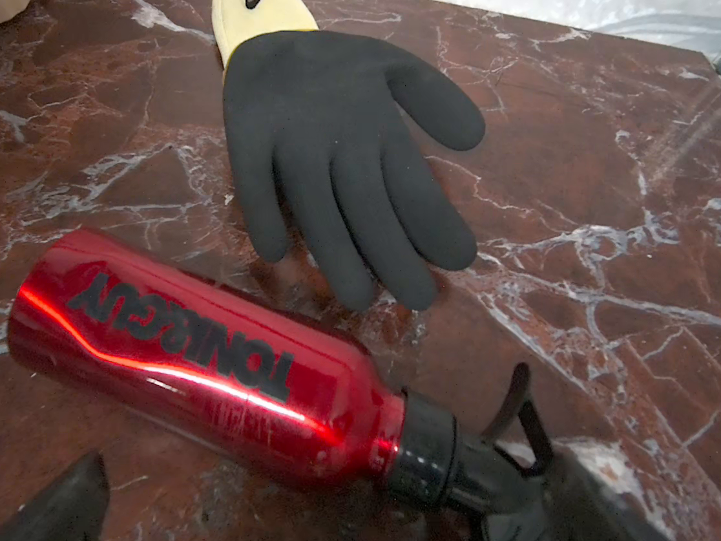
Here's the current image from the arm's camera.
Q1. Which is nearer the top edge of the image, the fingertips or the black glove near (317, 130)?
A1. the black glove near (317, 130)

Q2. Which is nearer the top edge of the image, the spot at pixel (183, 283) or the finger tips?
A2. the spot at pixel (183, 283)

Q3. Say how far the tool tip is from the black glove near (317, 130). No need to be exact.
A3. 6 inches

